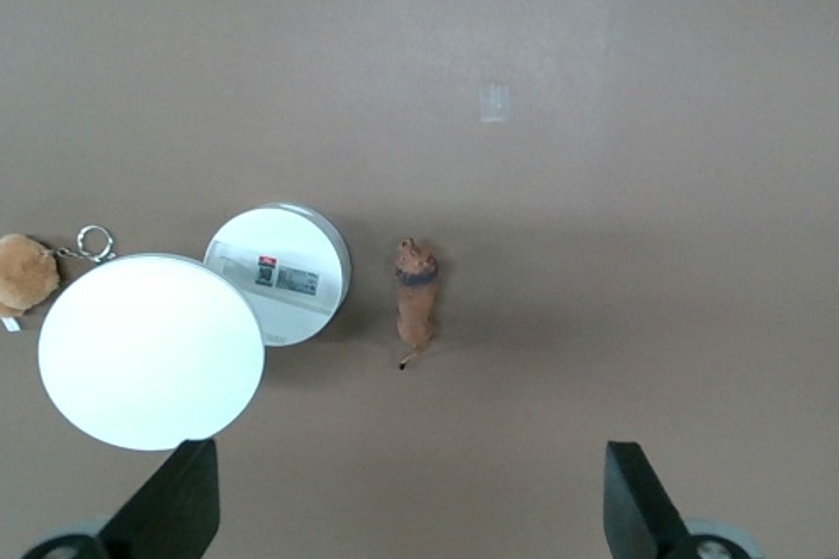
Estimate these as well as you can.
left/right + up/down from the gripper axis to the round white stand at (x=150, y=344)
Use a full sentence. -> Move the gripper 15.9 cm to the left and 3.1 cm down.
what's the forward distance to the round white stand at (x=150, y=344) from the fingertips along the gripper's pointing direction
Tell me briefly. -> Around 19.7 cm to go.
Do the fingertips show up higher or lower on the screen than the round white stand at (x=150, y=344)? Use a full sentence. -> In the frame, the fingertips appear lower than the round white stand at (x=150, y=344).
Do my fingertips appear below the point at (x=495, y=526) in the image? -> No.
